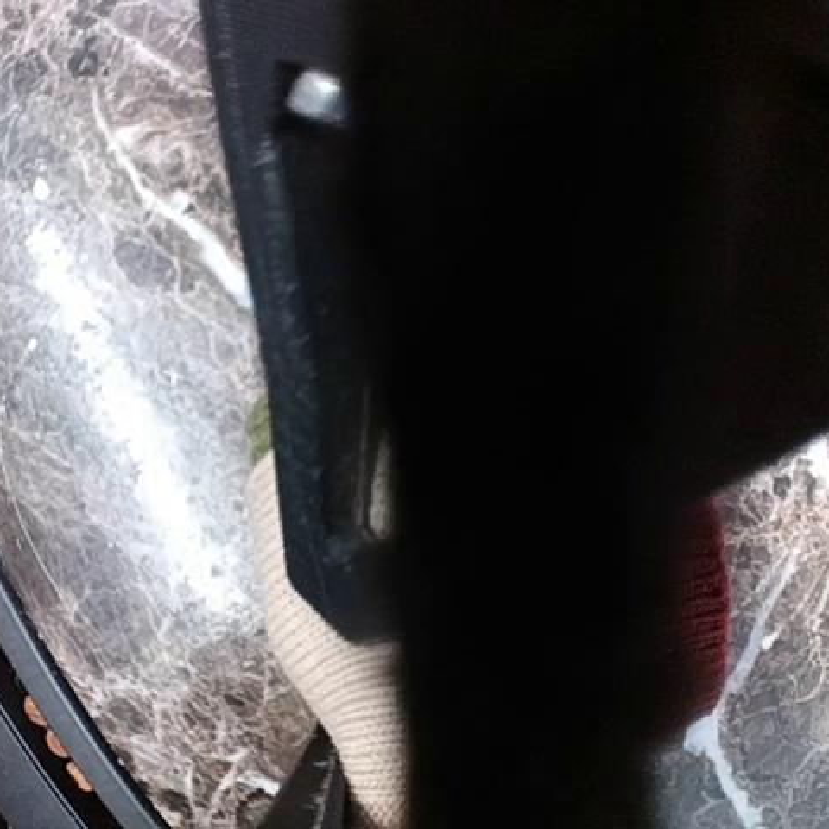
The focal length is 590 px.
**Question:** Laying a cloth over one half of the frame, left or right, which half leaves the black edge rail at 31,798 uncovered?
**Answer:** right

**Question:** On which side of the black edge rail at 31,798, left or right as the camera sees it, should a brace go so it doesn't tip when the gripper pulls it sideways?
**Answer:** right

